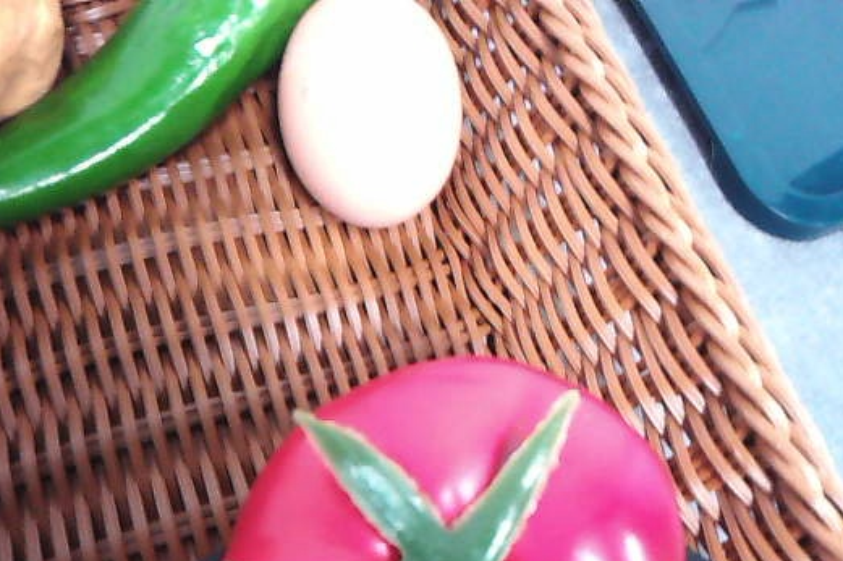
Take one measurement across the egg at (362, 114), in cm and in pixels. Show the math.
Actual size ≈ 4.3 cm
Endpoints: (279, 114), (461, 114)
Apparent size = 461 − 279 = 182 px
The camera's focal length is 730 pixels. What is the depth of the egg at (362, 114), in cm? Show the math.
Depth = focal length × actual size / apparent size = 730 × 4.3 / 182 = 17.2 cm
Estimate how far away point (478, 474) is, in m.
0.090
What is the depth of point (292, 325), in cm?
18.2
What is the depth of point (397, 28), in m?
0.167
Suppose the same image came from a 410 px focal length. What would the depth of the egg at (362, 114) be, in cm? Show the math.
Depth = focal length × actual size / apparent size = 410 × 4.3 / 182 = 9.7 cm
